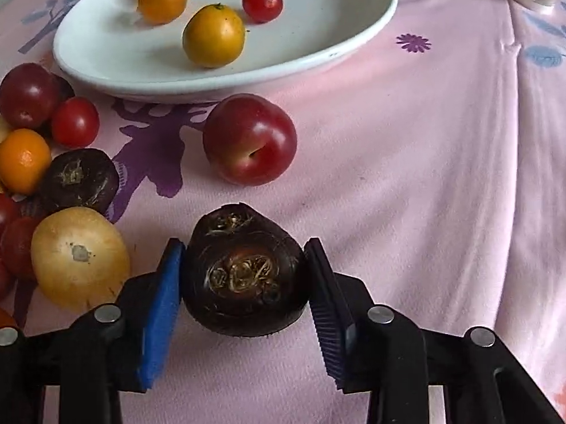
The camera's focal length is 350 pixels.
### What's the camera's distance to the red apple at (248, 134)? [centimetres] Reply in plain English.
About 14.2 cm from the camera.

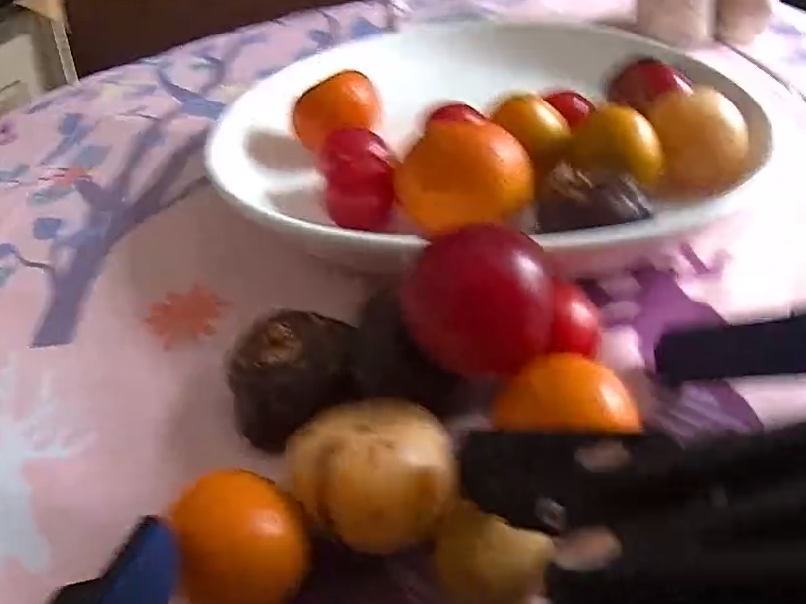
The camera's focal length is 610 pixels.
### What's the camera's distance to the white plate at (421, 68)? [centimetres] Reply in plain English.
About 33.0 cm from the camera.

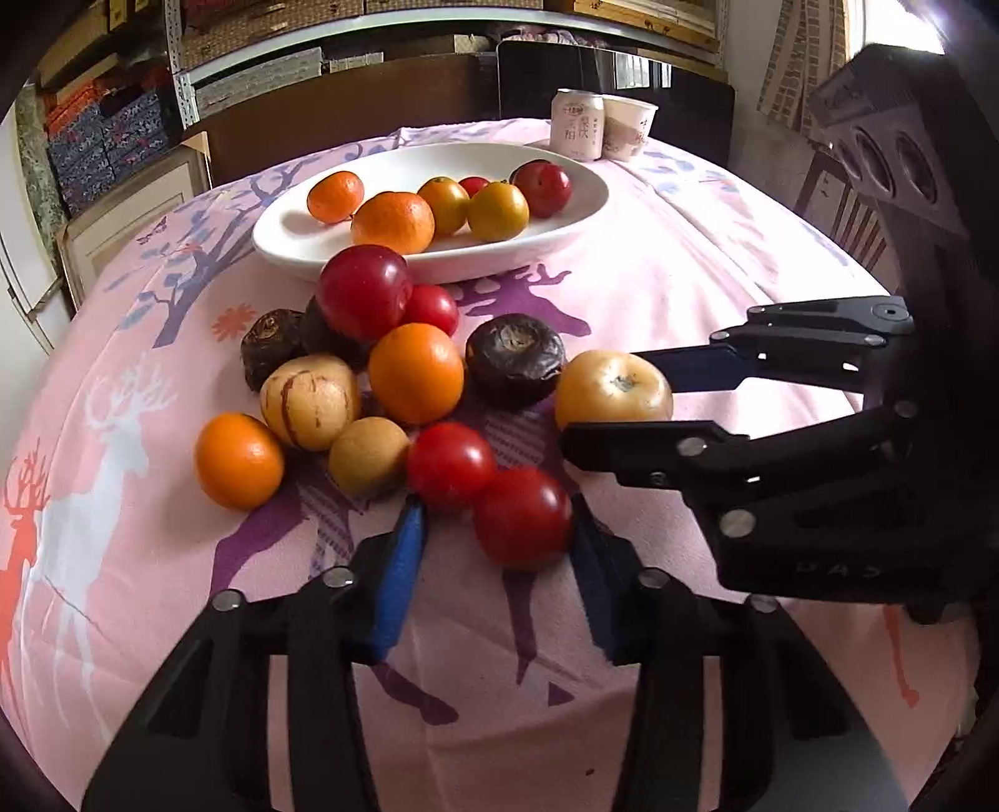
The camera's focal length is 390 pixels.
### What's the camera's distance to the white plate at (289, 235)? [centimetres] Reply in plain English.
About 23.2 cm from the camera.

